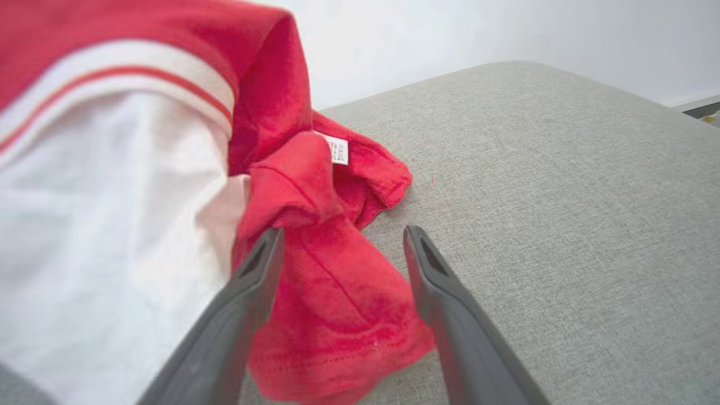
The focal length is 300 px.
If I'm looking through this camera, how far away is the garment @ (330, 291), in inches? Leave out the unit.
5.2
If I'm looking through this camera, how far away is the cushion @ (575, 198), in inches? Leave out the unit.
7.8
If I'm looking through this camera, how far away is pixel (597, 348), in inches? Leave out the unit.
5.3
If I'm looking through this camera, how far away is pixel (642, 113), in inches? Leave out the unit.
10.4
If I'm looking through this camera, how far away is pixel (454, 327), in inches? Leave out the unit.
2.8
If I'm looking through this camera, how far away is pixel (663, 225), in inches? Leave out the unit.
6.8
